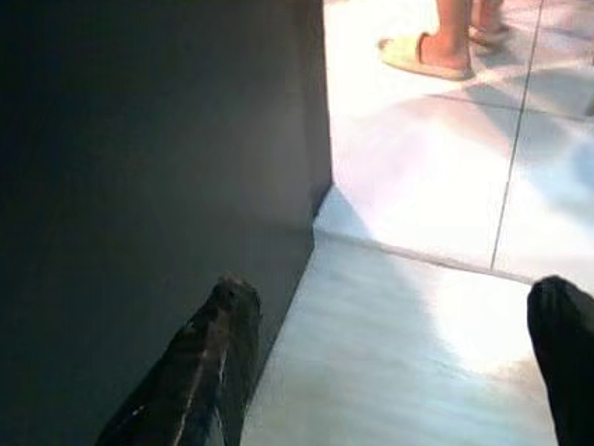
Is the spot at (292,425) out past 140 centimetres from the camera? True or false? false
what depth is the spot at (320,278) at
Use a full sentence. The z-distance from the camera to the spot at (320,278) is 99.3 centimetres.
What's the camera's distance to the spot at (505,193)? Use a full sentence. Looking through the camera, the spot at (505,193) is about 108.5 centimetres away.
